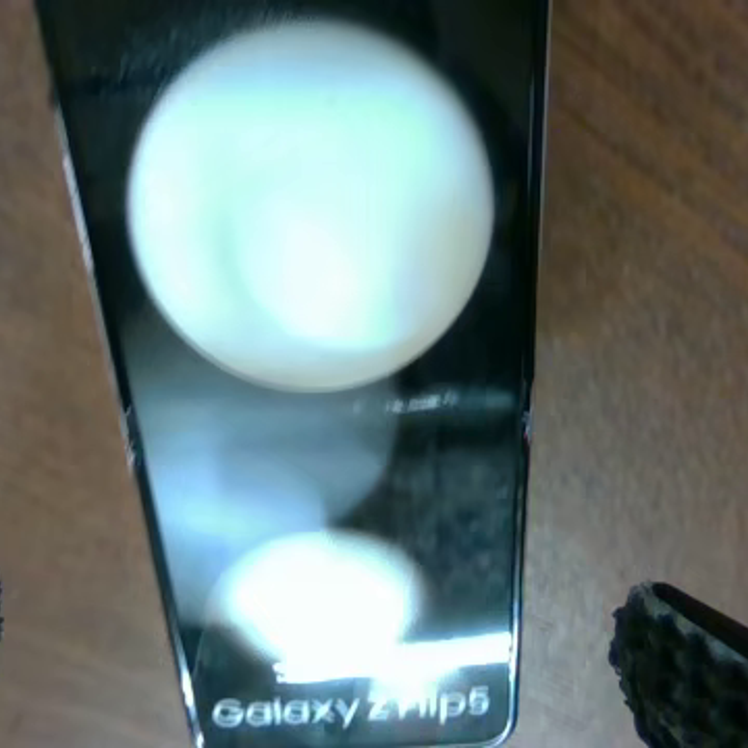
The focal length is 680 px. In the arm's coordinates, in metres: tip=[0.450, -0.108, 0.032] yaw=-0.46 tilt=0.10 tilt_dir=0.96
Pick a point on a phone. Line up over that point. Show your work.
Phone: pixel (331, 453)
Going straight down, the gripper lands at: (312, 496)
Gap right in the picture ≈ 0.003 m
Gap up in the picture ≈ 0.008 m
Picture right, in the arm's axes = (cos(yaw), sin(yaw)) = (cos(-0.46), sin(-0.46)) = (0.896, -0.444)
Picture up, in the arm's axes = (-sin(yaw), cos(yaw)) = (0.444, 0.896)
Move = gap right × picture right + gap up × picture up = 0.003 × (0.896, -0.444) + 0.008 × (0.444, 0.896) = (0.006, 0.006) m
New position = tip + move = (0.450, -0.108) + (0.006, 0.006) = (0.456, -0.102) m
Distance to move = √(0.006² + 0.006²) = 0.008 m
Lined up to begin with (within 0.02 m)? 0.008 < 0.02, so yes
